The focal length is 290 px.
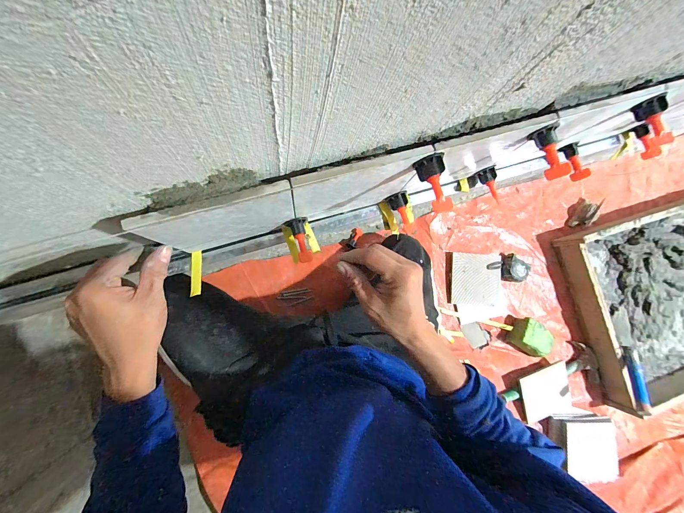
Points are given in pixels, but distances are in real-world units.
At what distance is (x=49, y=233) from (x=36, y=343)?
554mm

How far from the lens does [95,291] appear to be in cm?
26.2

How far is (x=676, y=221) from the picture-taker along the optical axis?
0.966m

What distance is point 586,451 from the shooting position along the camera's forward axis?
2.948 feet

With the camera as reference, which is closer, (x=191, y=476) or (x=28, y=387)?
(x=28, y=387)

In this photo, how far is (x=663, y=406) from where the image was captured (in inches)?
35.93

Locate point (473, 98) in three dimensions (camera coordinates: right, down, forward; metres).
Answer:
(0.117, -0.141, 0.258)

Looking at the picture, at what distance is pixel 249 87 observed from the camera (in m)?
0.160

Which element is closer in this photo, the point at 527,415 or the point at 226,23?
the point at 226,23

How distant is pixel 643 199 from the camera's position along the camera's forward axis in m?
0.985

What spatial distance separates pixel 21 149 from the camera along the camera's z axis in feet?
0.504

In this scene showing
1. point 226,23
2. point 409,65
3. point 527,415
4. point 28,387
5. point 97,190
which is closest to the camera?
point 226,23

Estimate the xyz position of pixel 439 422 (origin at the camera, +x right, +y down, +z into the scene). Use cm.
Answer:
(11.4, 19.4, 33.8)

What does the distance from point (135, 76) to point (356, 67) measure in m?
0.114

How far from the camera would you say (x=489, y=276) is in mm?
855

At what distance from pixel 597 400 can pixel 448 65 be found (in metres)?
1.122

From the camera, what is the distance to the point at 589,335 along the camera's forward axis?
874 mm

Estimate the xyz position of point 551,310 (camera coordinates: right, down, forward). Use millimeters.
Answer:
(648, 167, 896)

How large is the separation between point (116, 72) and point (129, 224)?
0.161 m

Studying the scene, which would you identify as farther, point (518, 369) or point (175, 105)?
point (518, 369)

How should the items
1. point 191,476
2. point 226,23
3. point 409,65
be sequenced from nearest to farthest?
point 226,23 → point 409,65 → point 191,476

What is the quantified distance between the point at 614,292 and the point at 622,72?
0.869 metres

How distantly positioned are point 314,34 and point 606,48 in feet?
0.867
